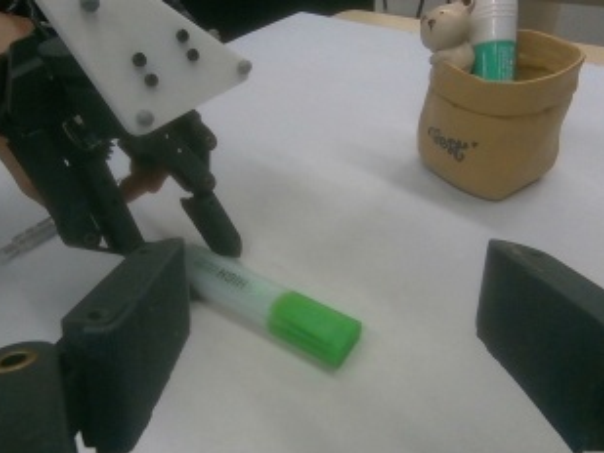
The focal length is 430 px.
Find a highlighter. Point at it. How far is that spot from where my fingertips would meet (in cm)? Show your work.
Where the fingertips would meet: at (327, 267), depth ≈ 11.2 cm
Highlighter: at (305, 323), depth ≈ 19.9 cm
Ahead = object depth - fingertip depth = 19.9 - 11.2 = 8.7 cm
Right of the fingertips ≈ -0.3 cm
Down from the fingertips ≈ 3.3 cm
Straight-line distance = sqrt(ahead^2 + right^2 + down^2) = sqrt(8.7^2 + (-0.3)^2 + 3.3^2) = 9.3 cm
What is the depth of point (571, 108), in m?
0.326
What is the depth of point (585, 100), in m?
0.331
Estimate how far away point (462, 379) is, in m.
0.184
